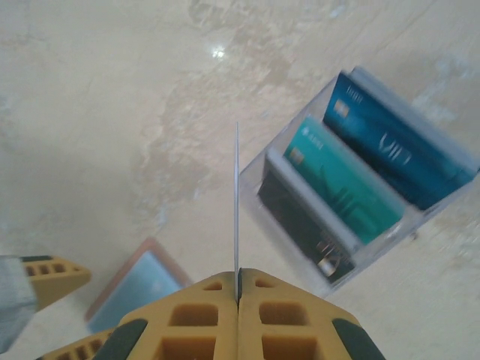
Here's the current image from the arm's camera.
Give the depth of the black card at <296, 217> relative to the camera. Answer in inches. 8.0 in or so.
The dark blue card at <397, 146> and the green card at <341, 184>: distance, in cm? Best guess: 3.9 cm.
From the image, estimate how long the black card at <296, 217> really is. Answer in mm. Roughly 85 mm.
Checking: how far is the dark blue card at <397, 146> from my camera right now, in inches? 6.8 in.
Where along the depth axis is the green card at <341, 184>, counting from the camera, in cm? Estimated at 19.1 cm.
